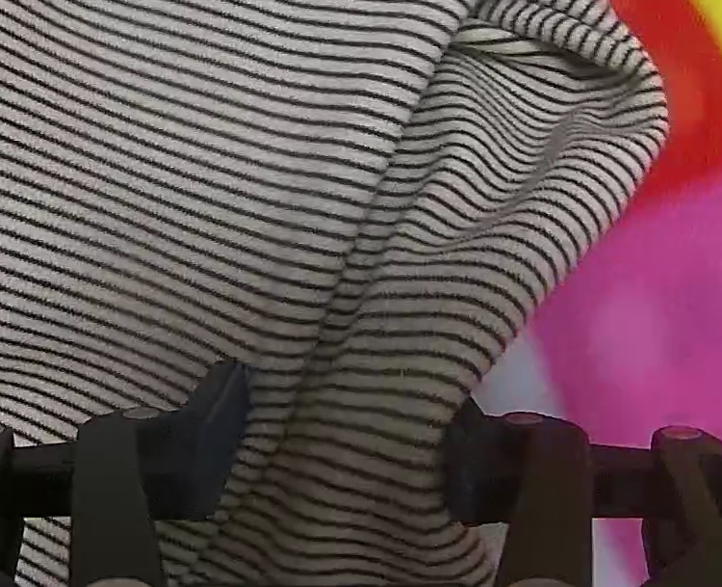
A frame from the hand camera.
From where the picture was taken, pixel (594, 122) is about 145 mm away.
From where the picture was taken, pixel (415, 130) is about 144 mm away.
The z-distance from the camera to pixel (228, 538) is 129 mm.
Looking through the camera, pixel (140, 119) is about 136 mm away.
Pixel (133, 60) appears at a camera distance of 136 mm.
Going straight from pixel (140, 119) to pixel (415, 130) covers 56 mm.
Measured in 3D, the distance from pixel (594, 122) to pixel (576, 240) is 28 mm.
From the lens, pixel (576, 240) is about 136 mm away.
